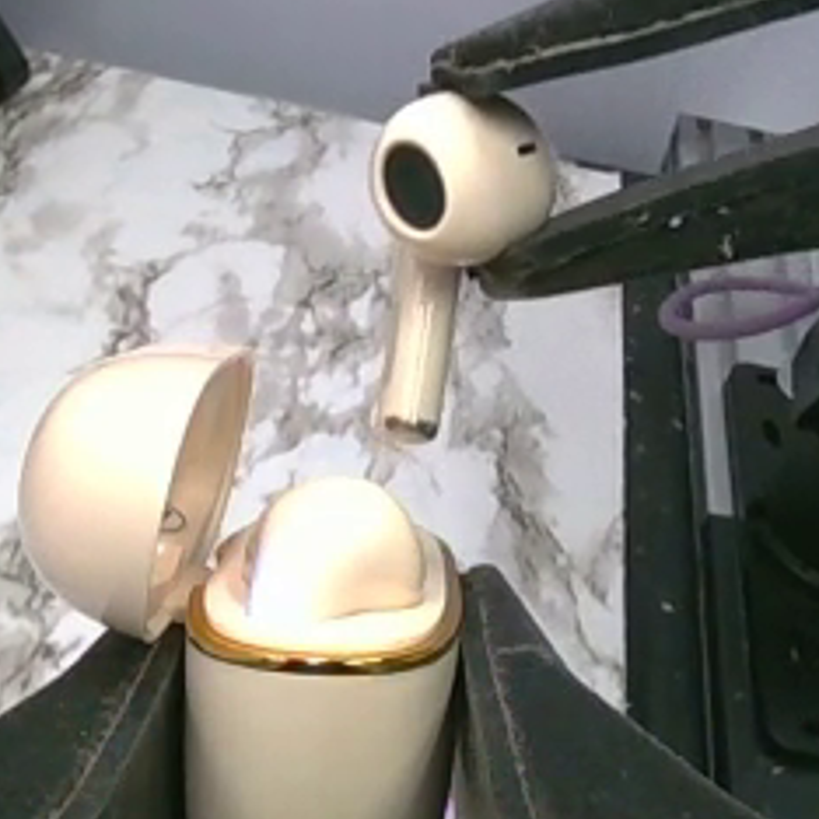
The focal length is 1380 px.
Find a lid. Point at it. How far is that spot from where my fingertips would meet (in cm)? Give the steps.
Where the fingertips would meet: pixel (331, 603), depth ~ 14.9 cm
Lid: pixel (138, 446), depth ~ 10.3 cm
Forward = object depth - fingertip depth = 10.3 - 14.9 = -4.6 cm
Right of the fingertips ~ -1.3 cm
Down from the fingertips ~ -1.7 cm
Distance = sqrt(forward**2 + right**2 + down**2) = sqrt((-4.6)**2 + (-1.3)**2 + (-1.7)**2) = 5.1 cm
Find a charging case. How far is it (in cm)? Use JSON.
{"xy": [316, 719], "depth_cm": 10.2}
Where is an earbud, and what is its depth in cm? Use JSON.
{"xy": [463, 166], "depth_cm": 11.4}
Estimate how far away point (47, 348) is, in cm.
53.4
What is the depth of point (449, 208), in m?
0.114
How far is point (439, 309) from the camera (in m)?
0.123
